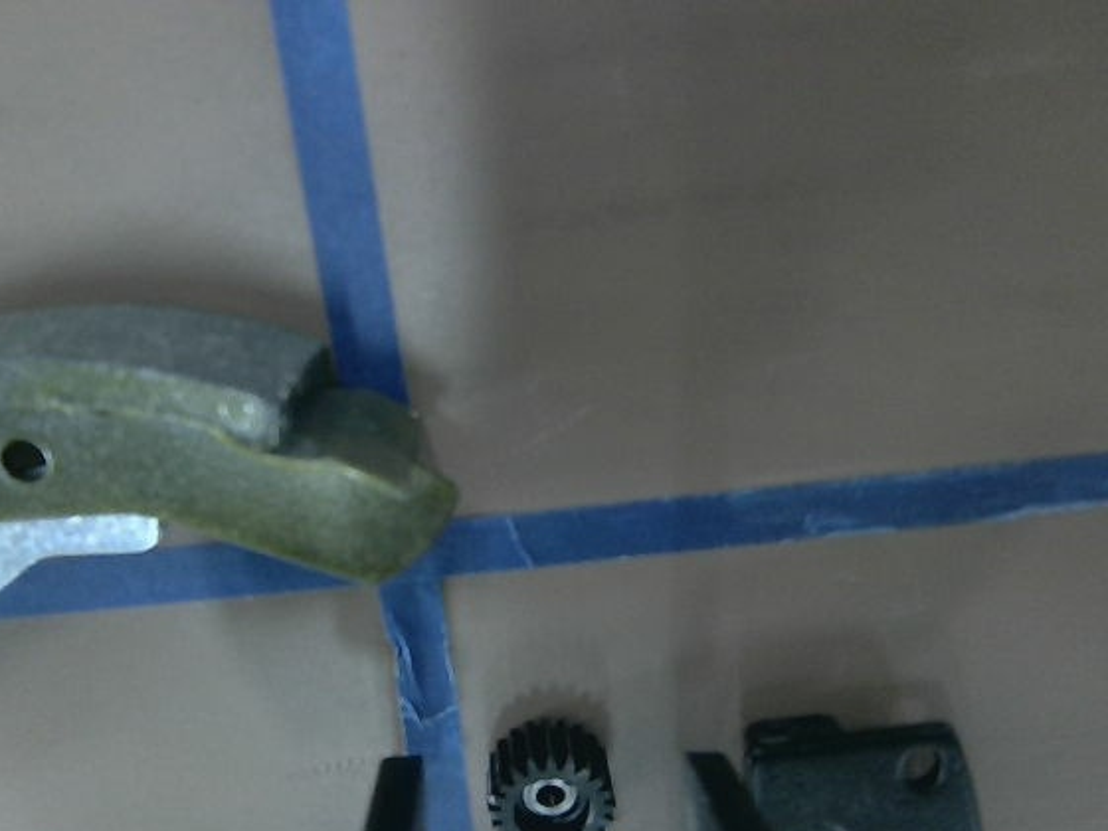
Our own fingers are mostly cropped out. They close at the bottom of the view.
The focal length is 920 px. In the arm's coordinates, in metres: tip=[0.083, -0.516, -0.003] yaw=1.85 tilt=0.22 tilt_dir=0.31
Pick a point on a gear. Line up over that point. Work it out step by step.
Gear: at (551, 796)
Going straight down, the gripper lands at: (551, 807)
Offset right in the image ≈ 0.000 m
Offset up in the image ≈ 0.002 m
Image right, in the arm's axes = (cos(yaw), sin(yaw)) = (cos(1.85), sin(1.85)) = (-0.276, 0.961)
Image up, in the arm's axes = (-sin(yaw), cos(yaw)) = (-0.961, -0.276)
Move = offset right * image right + offset up * image up = 0.000 * (-0.276, 0.961) + 0.002 * (-0.961, -0.276) = (-0.002, -0.001) m
Target = tip + move = (0.083, -0.516) + (-0.002, -0.001) = (0.081, -0.517) m
Length of the move = sqrt((-0.002)^2 + (-0.001)^2) = 0.002 m
Lined up already (within 0.02 m)? 0.002 < 0.02, so yes
